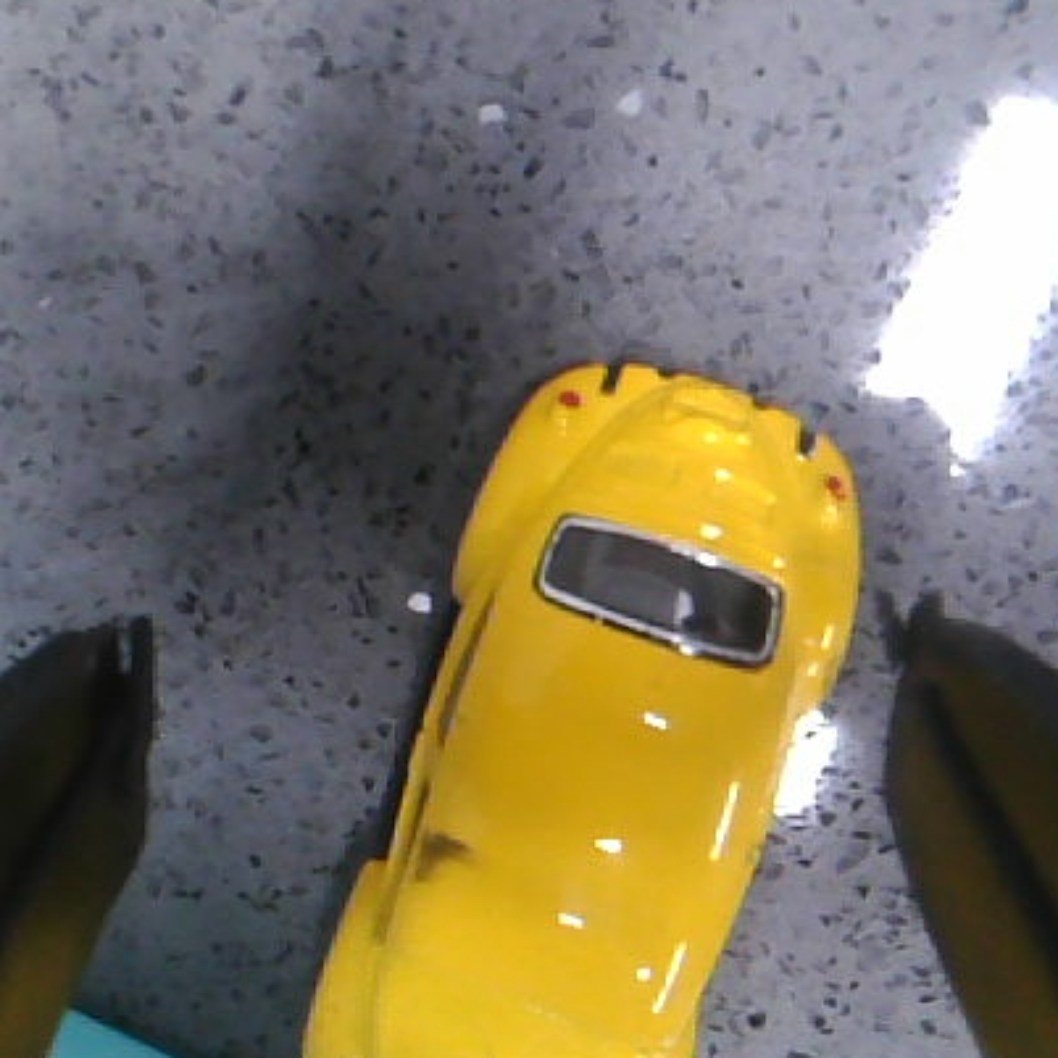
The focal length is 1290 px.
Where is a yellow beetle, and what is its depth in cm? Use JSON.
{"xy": [656, 564], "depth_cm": 14.0}
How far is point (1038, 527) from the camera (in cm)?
16.5
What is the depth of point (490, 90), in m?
0.169
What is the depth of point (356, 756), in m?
0.183
